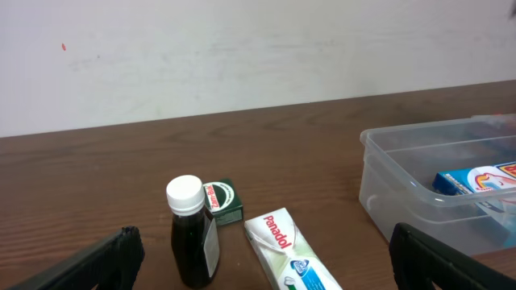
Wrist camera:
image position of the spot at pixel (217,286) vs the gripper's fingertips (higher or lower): Lower
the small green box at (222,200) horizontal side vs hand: Left
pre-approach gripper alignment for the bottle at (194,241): 5.4 cm to the left, then 9.7 cm down
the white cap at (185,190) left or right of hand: Left
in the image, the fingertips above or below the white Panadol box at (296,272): Above
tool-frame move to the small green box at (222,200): 4.5 cm to the left, then 12.9 cm down, then 18.7 cm forward
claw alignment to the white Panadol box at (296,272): 3.2 cm to the right, then 13.0 cm down
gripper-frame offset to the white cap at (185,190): 5.8 cm to the left, then 5.1 cm down, then 9.9 cm forward
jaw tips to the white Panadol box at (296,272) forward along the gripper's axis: 8.7 cm
